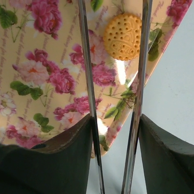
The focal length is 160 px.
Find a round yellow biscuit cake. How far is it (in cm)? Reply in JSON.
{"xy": [122, 36], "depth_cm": 16.6}
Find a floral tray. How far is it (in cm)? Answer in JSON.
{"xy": [37, 73], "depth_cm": 18.4}
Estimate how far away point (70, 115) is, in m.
0.22
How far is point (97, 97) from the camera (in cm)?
21.5
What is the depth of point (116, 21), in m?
0.16
